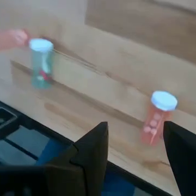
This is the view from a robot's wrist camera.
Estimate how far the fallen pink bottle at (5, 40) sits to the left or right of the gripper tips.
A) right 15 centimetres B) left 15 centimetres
B
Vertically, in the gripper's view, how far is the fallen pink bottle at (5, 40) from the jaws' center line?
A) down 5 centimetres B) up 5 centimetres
B
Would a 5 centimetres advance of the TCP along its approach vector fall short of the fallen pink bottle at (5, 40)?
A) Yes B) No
A
